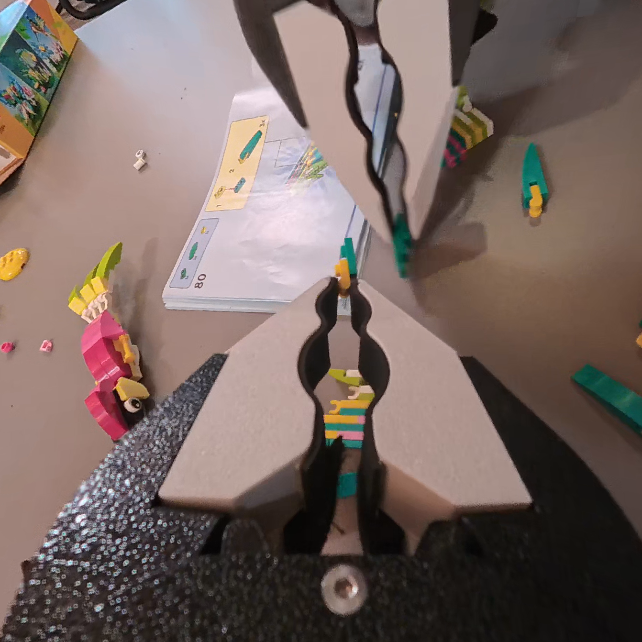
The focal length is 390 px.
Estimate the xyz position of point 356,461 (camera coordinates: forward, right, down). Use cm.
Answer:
(16.0, 1.6, 5.8)

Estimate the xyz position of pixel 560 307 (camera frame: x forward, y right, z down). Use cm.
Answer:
(15.2, 9.9, -0.6)

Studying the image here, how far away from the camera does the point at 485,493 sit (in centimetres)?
6.4

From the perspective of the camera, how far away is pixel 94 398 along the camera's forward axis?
7.77 inches

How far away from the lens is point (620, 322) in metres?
0.141

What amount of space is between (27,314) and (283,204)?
22.1 centimetres

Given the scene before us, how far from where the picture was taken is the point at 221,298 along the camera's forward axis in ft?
0.749

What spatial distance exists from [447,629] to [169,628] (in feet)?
0.109

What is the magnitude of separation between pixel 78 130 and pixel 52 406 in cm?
32.3

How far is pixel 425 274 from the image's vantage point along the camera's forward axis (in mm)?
184

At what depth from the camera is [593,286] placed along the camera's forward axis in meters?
0.151

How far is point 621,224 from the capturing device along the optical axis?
0.156m

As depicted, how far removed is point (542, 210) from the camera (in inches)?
6.77

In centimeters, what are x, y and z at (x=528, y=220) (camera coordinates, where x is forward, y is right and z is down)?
(17.4, 9.8, -4.7)

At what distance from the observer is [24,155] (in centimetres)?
44.3
